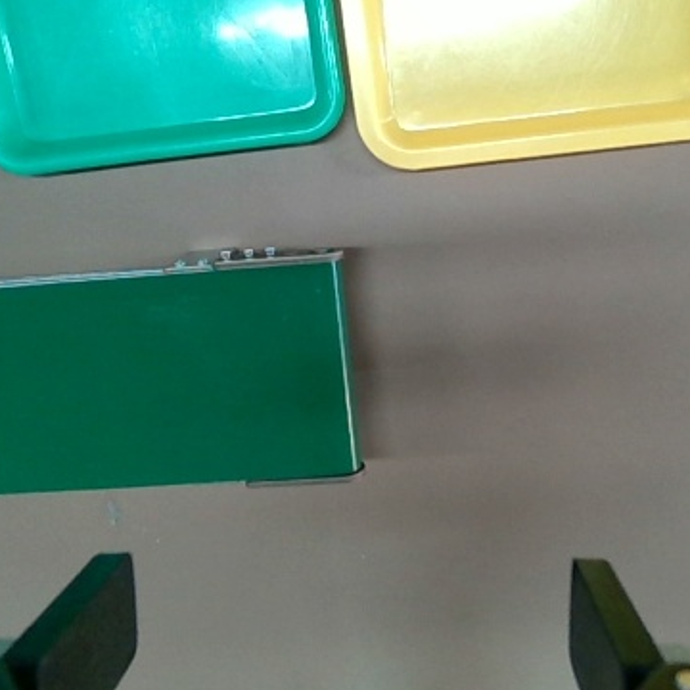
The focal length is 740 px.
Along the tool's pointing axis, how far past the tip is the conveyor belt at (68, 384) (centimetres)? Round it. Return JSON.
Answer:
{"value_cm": 34}
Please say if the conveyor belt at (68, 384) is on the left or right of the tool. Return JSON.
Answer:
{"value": "left"}
